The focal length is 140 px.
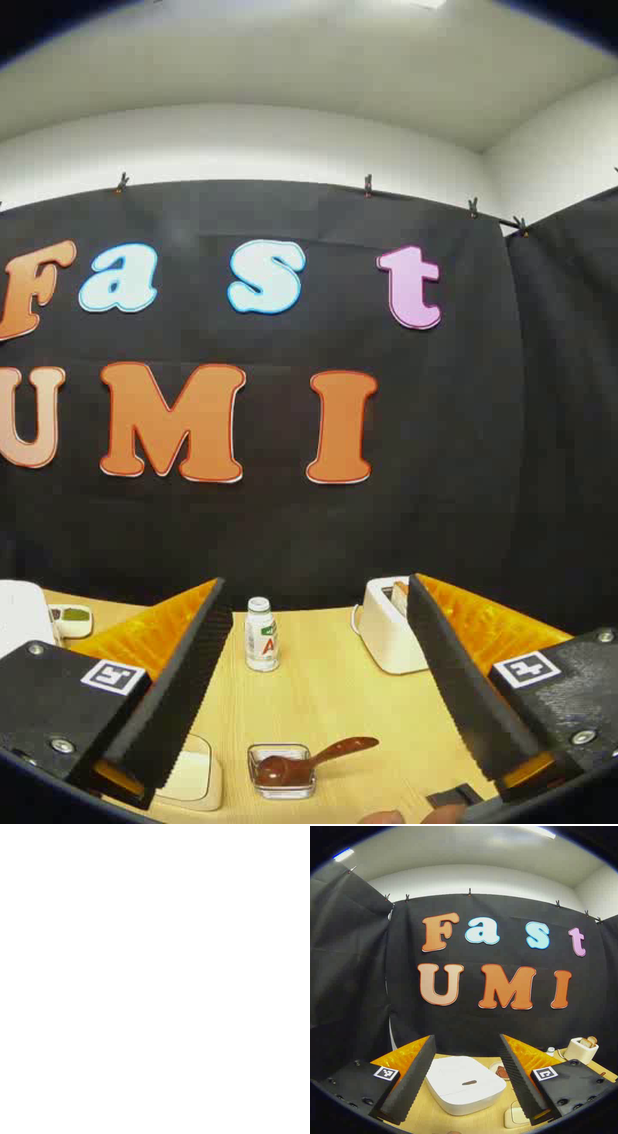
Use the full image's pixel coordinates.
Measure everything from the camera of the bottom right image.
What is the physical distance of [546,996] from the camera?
0.708 m

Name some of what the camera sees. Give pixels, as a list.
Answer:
- dark slot-shaped button [469, 1082]

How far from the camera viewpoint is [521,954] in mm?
757

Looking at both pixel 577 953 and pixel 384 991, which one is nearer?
pixel 577 953

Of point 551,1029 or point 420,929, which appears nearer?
point 551,1029

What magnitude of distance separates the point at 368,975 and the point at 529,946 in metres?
1.027

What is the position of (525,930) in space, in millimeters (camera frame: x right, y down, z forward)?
(383, -353, 745)

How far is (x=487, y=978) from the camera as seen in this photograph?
80.7 cm

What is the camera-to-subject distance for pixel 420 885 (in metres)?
0.890

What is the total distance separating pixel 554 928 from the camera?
68.6 cm

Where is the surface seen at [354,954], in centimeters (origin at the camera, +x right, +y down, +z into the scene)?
(-62.6, -16.3, 58.5)

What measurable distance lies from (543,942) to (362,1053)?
1362mm

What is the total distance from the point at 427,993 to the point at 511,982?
0.544 meters

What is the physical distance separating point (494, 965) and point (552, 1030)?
610 mm

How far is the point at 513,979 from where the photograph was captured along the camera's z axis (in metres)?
0.769

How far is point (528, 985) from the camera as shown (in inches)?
29.29

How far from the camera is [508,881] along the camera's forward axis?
0.783 m
